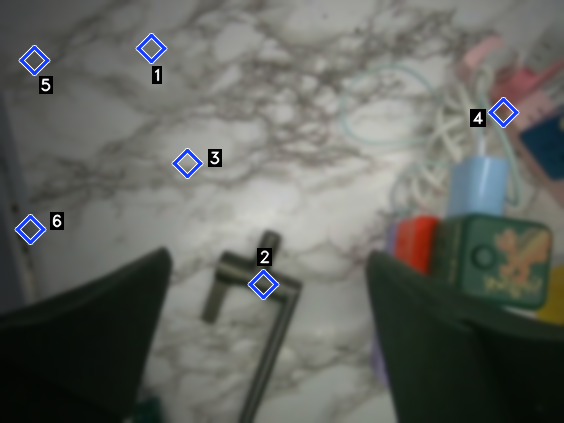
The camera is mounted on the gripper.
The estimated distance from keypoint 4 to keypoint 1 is 0.38 m.
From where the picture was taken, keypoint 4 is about 0.35 m away.
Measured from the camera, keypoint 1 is 0.38 m away.
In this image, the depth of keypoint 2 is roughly 0.34 m.
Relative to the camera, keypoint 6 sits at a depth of 0.37 m.
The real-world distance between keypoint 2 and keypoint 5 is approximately 0.36 m.
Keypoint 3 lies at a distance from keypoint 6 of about 0.19 m.
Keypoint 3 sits 0.37 m from the camera.
